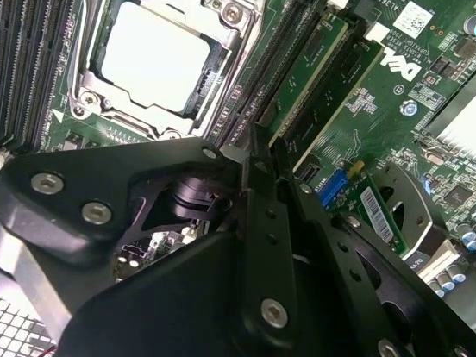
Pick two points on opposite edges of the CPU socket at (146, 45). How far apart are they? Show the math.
Physical size ≈ 7.7 cm
Edges: (81, 31), (243, 66)
Size in pixels = √((243 − 81)² + (66 − 31)²) = 166 px
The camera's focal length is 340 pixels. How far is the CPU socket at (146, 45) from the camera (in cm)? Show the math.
Depth = focal length × physical size ÷ size in pixels = 340 × 7.7 ÷ 166 = 15.8 cm
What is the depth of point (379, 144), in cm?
18.2
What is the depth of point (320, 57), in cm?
14.5
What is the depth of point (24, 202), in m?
0.067
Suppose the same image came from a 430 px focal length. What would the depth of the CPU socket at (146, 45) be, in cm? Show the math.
Depth = focal length × physical size ÷ size in pixels = 430 × 7.7 ÷ 166 = 19.9 cm
